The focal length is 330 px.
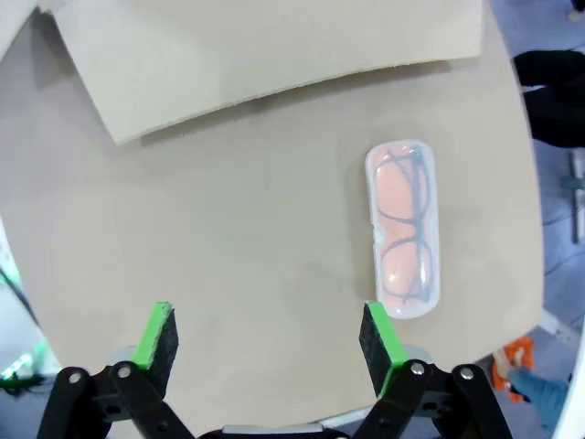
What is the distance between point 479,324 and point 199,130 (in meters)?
0.37

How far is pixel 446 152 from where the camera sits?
11.62 inches

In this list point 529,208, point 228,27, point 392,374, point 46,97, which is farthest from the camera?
point 529,208

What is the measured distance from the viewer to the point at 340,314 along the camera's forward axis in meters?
0.32

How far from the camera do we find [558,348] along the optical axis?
1498mm

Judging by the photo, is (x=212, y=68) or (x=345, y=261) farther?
(x=345, y=261)

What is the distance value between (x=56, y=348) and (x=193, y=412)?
0.18m

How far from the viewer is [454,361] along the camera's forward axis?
1.128 feet

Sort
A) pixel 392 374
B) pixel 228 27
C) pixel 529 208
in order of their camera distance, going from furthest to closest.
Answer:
pixel 529 208 → pixel 228 27 → pixel 392 374

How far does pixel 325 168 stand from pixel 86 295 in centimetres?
27.3

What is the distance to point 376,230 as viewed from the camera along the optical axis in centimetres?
29.8

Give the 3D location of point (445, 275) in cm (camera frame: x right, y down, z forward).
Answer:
(15.9, 5.2, 32.0)

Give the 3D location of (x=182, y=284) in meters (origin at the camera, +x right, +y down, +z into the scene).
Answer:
(-0.105, 0.056, 0.298)

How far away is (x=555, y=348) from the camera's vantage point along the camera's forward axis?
58.73 inches

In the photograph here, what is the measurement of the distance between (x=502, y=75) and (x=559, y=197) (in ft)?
5.06

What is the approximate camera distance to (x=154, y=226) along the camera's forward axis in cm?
28.6

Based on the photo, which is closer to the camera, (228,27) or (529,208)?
(228,27)

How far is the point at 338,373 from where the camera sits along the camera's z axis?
0.33 meters

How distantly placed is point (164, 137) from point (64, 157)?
111 mm

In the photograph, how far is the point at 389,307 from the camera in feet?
1.04

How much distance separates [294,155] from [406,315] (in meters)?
0.20

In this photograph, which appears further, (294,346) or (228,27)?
(294,346)

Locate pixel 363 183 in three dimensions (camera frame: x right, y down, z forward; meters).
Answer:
(0.063, -0.039, 0.295)
